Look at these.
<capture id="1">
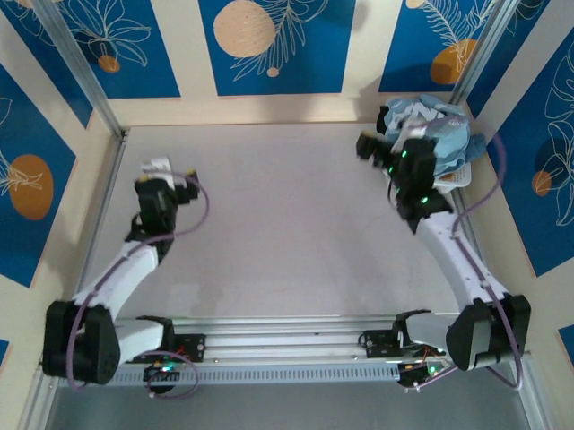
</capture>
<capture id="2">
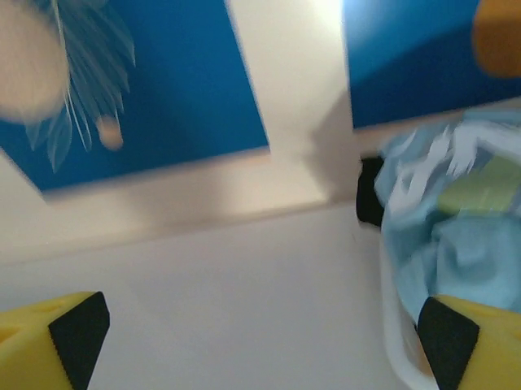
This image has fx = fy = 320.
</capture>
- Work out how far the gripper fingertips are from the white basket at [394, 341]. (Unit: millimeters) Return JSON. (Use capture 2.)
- {"answer_mm": 226}
